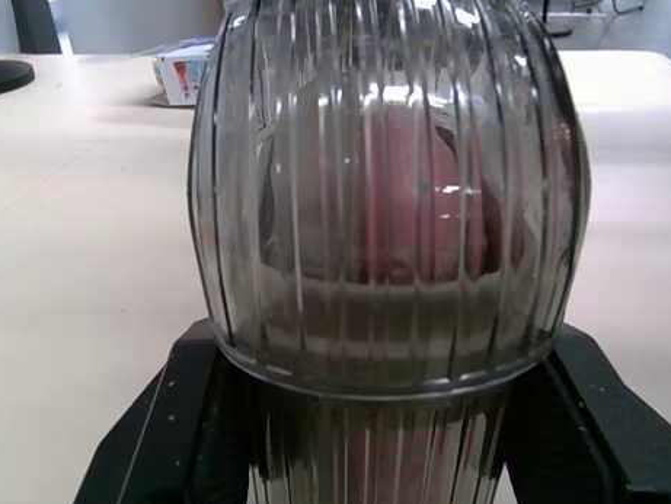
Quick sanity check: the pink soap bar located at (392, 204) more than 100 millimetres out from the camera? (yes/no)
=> No
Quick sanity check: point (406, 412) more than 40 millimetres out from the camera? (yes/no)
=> Yes
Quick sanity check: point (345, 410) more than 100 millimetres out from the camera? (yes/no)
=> No
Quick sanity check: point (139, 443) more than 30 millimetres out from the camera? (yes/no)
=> Yes
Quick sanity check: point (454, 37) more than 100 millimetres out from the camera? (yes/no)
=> No
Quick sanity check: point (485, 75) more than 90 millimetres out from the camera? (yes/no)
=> No
